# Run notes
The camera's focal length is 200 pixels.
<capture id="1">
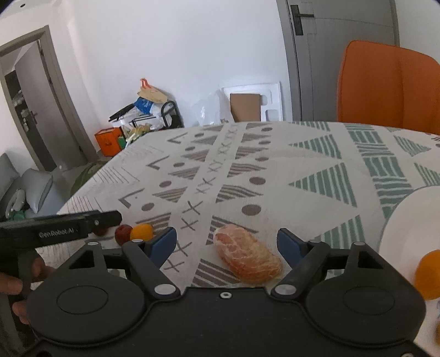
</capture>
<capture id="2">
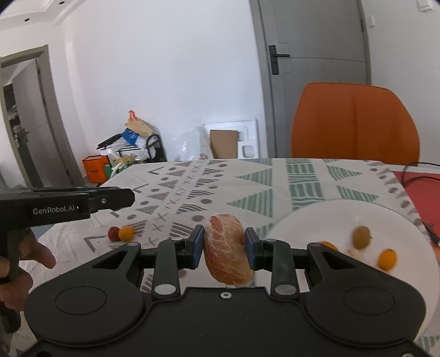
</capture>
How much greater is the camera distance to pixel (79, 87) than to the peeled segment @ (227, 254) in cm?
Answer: 165.9
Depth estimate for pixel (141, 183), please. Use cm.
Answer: 44.3
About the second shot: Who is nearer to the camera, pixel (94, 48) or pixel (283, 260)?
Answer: pixel (283, 260)
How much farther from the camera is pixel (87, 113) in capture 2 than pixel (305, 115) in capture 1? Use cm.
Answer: 50.6
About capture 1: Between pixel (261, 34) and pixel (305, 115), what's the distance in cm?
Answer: 68.7
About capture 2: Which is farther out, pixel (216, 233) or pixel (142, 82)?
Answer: pixel (142, 82)
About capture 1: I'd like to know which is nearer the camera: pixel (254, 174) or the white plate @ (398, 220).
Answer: white plate @ (398, 220)
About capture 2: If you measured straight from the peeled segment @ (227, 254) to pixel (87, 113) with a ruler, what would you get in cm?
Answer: 259.9
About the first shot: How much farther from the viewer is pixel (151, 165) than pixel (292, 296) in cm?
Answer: 27.6
